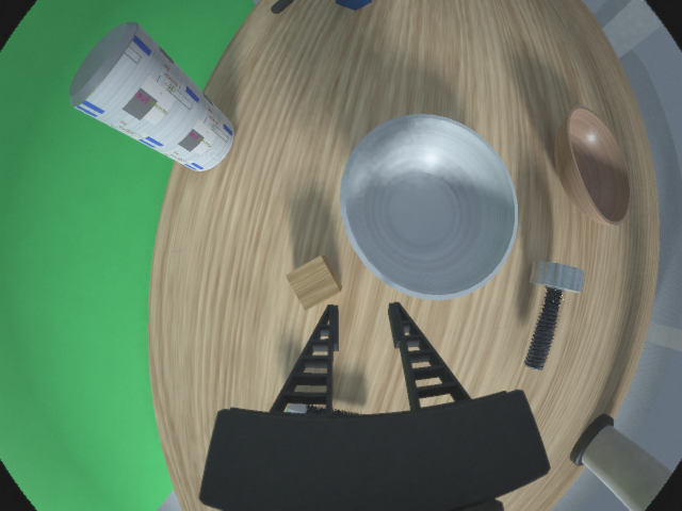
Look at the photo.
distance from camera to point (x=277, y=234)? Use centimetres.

17.7 cm

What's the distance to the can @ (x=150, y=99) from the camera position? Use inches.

3.2 in

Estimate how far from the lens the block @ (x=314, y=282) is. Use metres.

0.150 m

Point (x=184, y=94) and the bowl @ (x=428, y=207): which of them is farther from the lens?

the bowl @ (x=428, y=207)

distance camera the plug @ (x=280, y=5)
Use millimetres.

168 mm

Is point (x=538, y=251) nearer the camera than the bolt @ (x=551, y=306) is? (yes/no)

no

